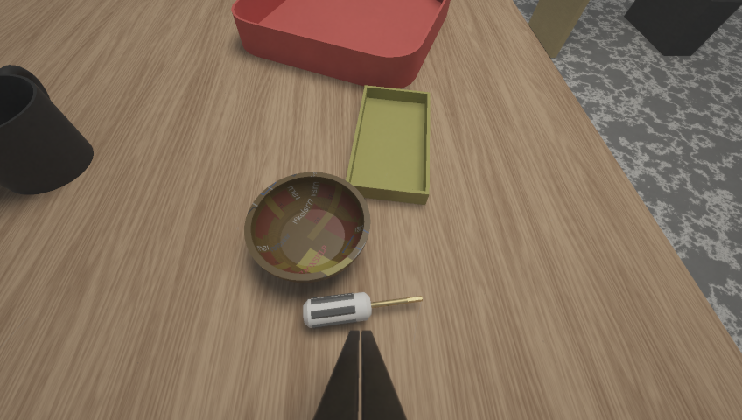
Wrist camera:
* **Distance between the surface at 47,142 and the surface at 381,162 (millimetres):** 249
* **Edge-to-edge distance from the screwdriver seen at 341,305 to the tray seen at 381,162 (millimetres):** 78
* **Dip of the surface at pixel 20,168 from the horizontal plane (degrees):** 86
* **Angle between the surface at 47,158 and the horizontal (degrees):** 86
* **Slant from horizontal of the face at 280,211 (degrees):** 48
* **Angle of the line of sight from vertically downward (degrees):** 32
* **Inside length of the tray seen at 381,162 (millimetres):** 122
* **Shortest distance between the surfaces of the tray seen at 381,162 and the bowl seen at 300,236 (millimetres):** 8
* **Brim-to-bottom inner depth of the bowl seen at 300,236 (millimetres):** 24
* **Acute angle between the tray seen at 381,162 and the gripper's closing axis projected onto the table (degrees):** 83
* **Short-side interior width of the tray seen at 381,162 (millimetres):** 61
